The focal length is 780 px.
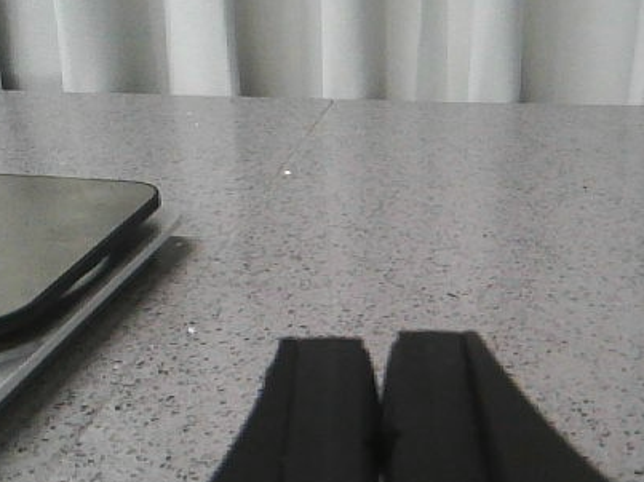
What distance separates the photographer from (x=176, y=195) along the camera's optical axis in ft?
1.649

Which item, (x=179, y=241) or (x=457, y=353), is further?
(x=179, y=241)

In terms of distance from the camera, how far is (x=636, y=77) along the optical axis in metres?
0.684

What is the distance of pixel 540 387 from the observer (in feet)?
0.995

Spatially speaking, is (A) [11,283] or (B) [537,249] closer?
(A) [11,283]

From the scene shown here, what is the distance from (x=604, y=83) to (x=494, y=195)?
0.282 meters

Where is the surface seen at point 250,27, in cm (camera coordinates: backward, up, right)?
(-75.3, 20.6, -7.0)

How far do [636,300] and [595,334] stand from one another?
3.9 cm

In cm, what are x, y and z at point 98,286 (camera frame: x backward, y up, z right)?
(-34.5, -1.9, -9.5)

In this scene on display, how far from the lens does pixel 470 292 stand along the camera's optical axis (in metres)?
0.373

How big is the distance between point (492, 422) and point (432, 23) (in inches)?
26.22

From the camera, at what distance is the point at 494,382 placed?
0.091 meters

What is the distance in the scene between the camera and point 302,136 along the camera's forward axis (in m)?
0.614

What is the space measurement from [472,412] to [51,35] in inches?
31.18

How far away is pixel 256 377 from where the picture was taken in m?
0.318

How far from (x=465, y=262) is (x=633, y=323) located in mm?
90

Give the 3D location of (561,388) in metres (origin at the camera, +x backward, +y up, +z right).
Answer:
(-0.302, -0.056, 0.091)

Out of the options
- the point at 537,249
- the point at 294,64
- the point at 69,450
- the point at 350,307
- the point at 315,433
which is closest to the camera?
the point at 315,433

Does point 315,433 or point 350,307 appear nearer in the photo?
point 315,433

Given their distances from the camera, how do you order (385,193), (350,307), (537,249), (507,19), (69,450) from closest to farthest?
(69,450) < (350,307) < (537,249) < (385,193) < (507,19)

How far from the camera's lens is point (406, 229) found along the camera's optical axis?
0.443 m

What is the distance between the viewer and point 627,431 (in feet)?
0.912

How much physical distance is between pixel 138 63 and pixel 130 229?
45.2 cm
